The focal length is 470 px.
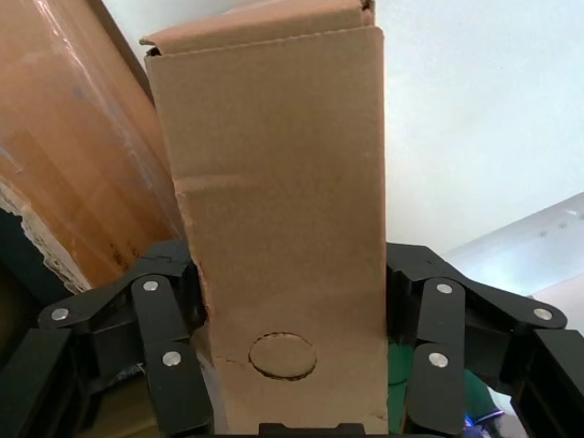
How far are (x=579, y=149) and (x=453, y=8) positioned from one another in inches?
6.12

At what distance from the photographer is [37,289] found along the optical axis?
46.4 cm

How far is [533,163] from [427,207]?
8.1 cm

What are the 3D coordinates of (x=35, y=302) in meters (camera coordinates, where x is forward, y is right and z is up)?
(0.478, -0.275, -0.090)

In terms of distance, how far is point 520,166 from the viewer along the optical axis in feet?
1.188

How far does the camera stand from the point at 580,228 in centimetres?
94.1

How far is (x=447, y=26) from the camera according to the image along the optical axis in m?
0.292

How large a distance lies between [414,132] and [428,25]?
7.2 centimetres

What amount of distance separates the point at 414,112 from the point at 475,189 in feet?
0.288

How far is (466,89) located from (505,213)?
11.9cm

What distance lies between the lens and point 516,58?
0.311 meters

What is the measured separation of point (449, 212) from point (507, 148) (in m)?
0.062

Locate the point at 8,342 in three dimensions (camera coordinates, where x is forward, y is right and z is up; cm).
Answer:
(43.6, -28.1, -12.3)

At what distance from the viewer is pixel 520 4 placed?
0.291m

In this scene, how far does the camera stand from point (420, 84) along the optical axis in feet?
1.021

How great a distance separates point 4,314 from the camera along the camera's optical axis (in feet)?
1.438

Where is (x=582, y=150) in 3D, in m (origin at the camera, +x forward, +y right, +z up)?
(0.362, 0.212, 0.050)

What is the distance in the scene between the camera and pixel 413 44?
0.295 metres
